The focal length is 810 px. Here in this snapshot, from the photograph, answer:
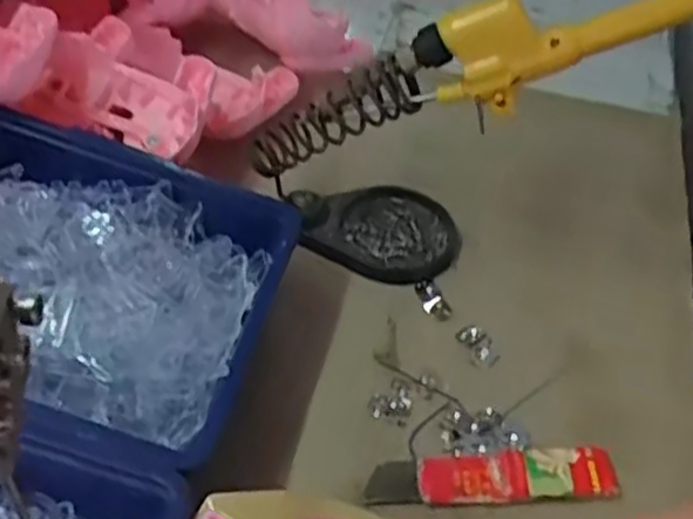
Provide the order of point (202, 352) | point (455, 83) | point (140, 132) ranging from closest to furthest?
point (202, 352), point (455, 83), point (140, 132)

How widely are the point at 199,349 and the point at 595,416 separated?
18.6cm

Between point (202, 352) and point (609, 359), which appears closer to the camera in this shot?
point (202, 352)

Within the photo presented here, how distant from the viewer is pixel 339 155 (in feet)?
1.588

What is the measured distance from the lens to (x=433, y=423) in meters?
0.368

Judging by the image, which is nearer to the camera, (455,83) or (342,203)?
(455,83)

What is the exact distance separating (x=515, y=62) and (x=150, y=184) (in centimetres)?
17.6

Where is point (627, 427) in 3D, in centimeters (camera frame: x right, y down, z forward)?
(13.0, 7.8, 37.9)

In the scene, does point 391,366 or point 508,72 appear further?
point 391,366

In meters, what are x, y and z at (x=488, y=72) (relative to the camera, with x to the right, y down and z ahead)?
(0.062, -0.082, 0.353)

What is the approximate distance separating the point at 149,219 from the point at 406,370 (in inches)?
5.44

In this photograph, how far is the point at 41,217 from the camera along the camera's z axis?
34.7cm

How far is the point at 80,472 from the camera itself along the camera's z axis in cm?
27.9

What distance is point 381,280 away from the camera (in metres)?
0.423

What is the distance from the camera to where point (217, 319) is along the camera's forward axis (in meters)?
0.340

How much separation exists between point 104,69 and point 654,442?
13.08 inches

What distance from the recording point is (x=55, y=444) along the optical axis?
0.279 metres

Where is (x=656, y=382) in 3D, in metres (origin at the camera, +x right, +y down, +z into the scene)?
(0.148, 0.059, 0.392)

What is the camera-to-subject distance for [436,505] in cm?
33.9

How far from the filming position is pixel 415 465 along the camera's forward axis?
0.350 metres

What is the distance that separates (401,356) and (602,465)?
0.101 meters

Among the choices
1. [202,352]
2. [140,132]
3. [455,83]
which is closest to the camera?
[202,352]

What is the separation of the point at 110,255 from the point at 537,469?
203mm
